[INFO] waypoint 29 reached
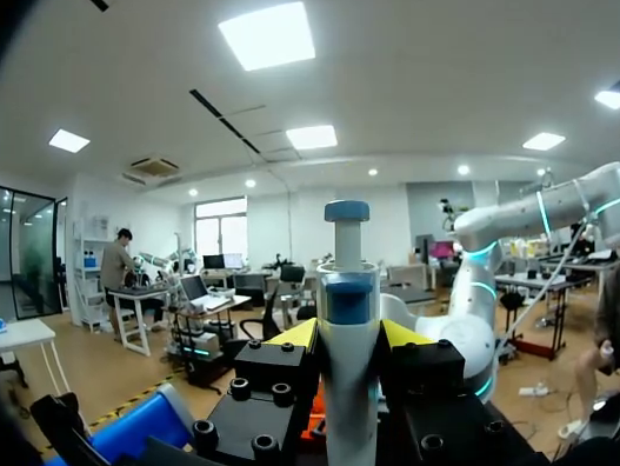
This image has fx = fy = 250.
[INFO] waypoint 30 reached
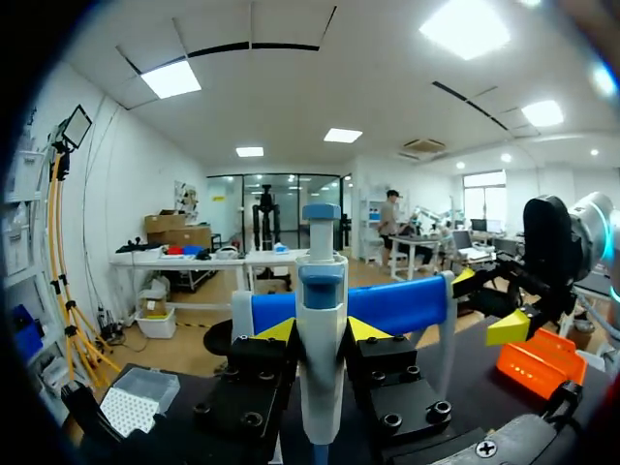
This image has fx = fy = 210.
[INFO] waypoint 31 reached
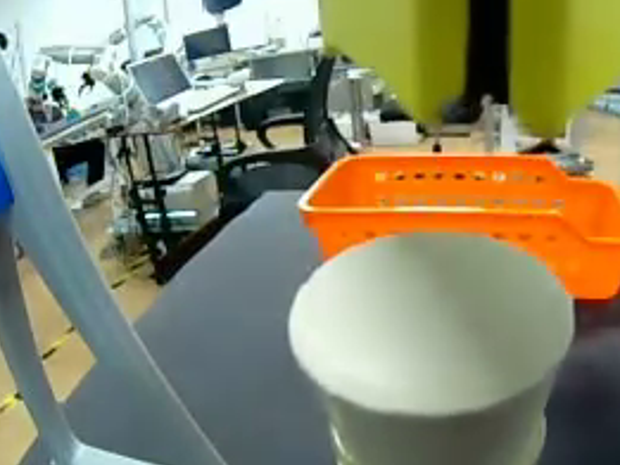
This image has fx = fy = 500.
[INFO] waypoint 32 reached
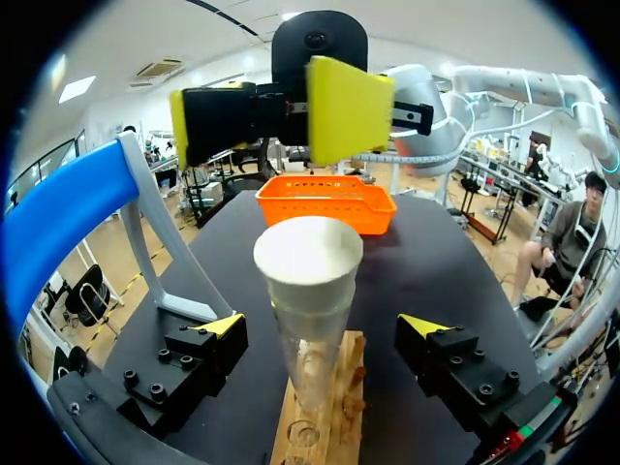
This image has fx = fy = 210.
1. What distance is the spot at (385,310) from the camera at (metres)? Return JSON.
{"result_m": 0.28}
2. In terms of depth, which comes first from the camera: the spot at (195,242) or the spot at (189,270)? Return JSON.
{"result": "spot at (189,270)"}
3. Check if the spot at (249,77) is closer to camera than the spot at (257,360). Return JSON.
{"result": false}
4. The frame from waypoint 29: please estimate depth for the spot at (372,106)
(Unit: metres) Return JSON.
{"result_m": 2.40}
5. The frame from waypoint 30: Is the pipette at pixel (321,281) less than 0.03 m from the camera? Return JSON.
{"result": false}
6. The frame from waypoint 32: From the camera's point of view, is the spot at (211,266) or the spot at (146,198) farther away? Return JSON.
{"result": "spot at (211,266)"}
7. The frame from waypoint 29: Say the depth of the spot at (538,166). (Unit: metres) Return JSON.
{"result_m": 3.52}
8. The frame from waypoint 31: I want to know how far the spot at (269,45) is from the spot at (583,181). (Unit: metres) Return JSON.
{"result_m": 5.36}
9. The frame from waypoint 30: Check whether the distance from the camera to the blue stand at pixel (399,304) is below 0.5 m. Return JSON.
{"result": true}
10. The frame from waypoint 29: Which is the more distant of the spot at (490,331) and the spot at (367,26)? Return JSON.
{"result": "spot at (367,26)"}
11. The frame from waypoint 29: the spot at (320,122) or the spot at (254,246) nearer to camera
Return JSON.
{"result": "spot at (320,122)"}
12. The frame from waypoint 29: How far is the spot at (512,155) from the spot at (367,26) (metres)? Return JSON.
{"result_m": 3.84}
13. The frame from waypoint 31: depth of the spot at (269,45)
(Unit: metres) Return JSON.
{"result_m": 5.38}
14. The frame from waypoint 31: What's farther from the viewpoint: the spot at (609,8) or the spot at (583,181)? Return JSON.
{"result": "spot at (583,181)"}
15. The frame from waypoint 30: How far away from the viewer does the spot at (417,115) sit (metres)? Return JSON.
{"result_m": 2.35}
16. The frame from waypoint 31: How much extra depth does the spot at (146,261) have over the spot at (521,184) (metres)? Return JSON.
{"result_m": 2.07}
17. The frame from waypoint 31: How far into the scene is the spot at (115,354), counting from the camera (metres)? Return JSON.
{"result_m": 0.22}
